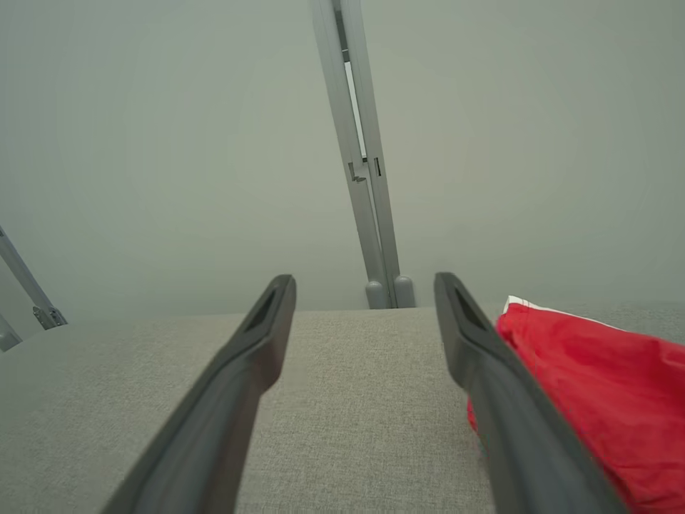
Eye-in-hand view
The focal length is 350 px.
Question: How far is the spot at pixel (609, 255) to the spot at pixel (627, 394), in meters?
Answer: 0.520

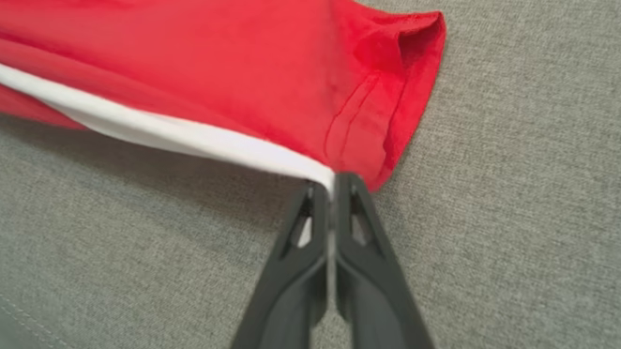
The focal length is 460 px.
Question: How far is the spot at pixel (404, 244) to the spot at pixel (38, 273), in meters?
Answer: 0.183

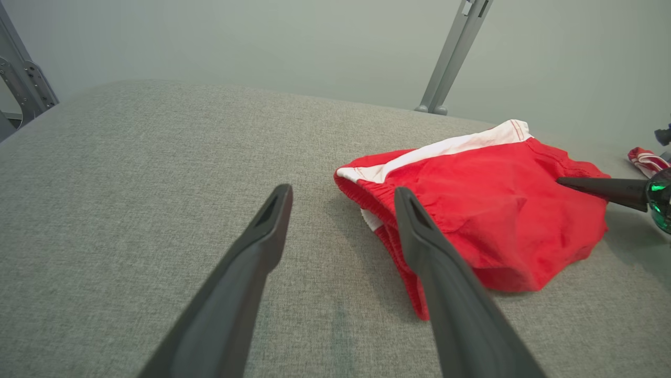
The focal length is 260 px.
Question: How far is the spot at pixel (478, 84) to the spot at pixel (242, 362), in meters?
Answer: 0.826

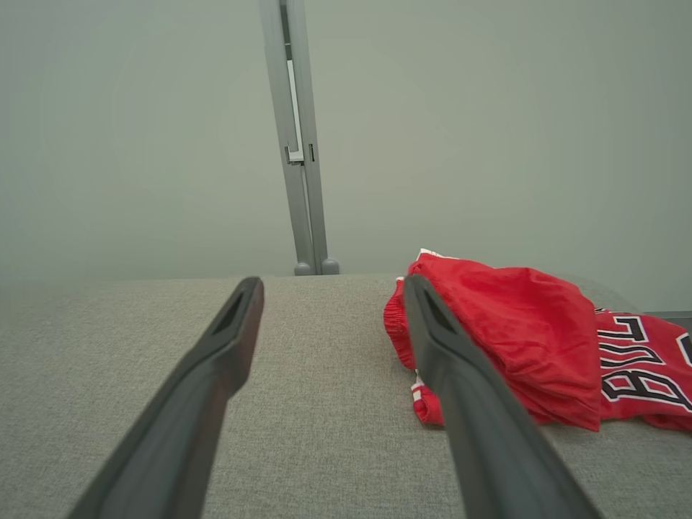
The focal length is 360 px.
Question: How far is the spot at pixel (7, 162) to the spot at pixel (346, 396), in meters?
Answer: 0.840

